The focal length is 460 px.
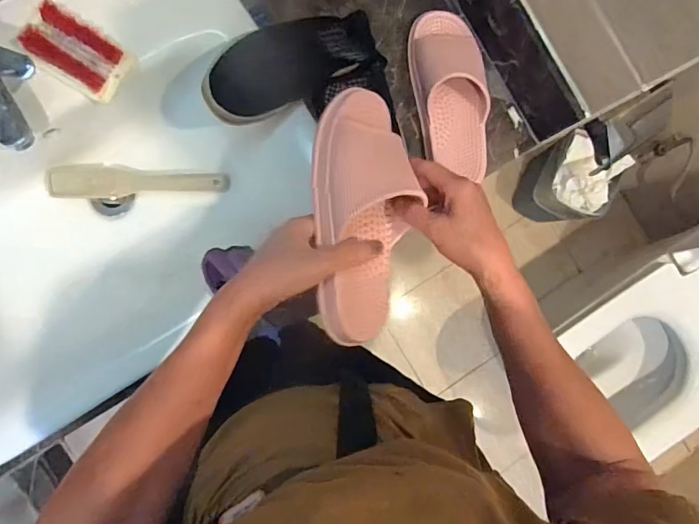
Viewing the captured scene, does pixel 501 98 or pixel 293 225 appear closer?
pixel 293 225

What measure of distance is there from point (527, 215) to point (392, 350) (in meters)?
0.510

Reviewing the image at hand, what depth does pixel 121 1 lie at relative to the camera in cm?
49.1

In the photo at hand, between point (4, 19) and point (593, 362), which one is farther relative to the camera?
point (593, 362)

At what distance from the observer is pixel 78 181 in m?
0.570

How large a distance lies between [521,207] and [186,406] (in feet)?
3.609

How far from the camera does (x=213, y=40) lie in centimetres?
51.3

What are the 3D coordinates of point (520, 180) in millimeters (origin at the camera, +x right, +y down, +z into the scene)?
(452, -215, 1219)

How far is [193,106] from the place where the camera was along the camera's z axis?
21.68 inches

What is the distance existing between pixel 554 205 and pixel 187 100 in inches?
32.16

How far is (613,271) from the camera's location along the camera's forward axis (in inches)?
47.35

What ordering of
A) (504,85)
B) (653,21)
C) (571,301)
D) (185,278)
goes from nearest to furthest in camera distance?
(653,21) → (185,278) → (504,85) → (571,301)

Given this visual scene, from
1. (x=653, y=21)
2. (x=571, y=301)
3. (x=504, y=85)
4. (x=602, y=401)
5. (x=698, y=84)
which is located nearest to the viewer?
(x=602, y=401)

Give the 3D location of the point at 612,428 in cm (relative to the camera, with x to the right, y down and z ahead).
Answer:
(21.4, 13.6, 37.6)

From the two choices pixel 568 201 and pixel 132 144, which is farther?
pixel 568 201

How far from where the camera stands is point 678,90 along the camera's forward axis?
1012 millimetres

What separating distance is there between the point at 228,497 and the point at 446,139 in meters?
0.489

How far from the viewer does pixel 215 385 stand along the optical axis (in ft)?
1.170

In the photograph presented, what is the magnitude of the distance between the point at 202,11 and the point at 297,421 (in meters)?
0.446

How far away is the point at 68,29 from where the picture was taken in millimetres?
455

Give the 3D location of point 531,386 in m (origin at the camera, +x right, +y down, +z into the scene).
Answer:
(0.160, 0.109, 0.404)

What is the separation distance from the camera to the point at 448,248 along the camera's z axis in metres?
0.419

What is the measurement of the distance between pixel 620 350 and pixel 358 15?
898 mm
